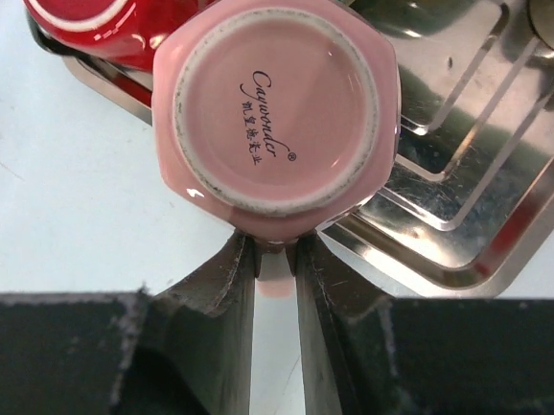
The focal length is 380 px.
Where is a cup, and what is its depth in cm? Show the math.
Pixel: (276, 101)
Opposite edges: (160, 46), (390, 171)
Size in the image = sqrt((390 - 160)^2 + (171 - 46)^2) = 262 px
Actual size ≈ 6.5 cm
Depth = focal length * actual size / size in the image = 380 * 6.5 / 262 = 9.4 cm
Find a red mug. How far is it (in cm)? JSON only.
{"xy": [112, 7], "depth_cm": 17.7}
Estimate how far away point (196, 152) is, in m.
0.091
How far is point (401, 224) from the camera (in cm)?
24.3
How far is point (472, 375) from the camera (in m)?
0.031
